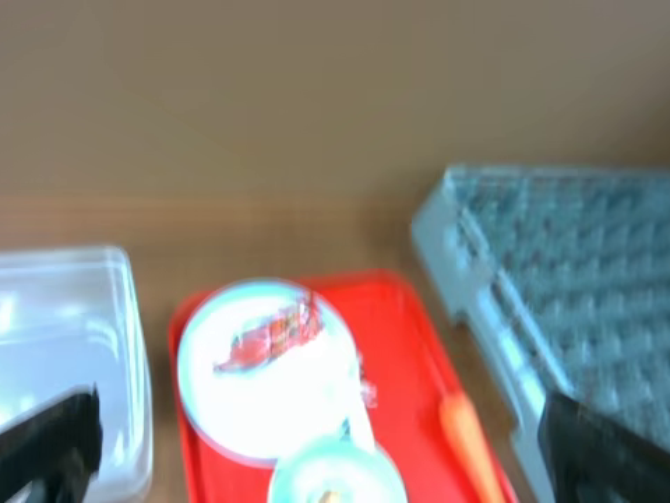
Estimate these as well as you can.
the point at (560,162) depth value (mm) = 736
the point at (95,46) depth (mm) = 403
lens-to-point at (77,310) distance (mm) = 439
the point at (62,166) vs the point at (359,256) nearer camera = point at (62,166)
the point at (434,347) distance to camera (mm) = 533
the point at (122,241) distance to camera (mm) = 525
the point at (560,162)–the point at (62,166) distance (mm) = 712
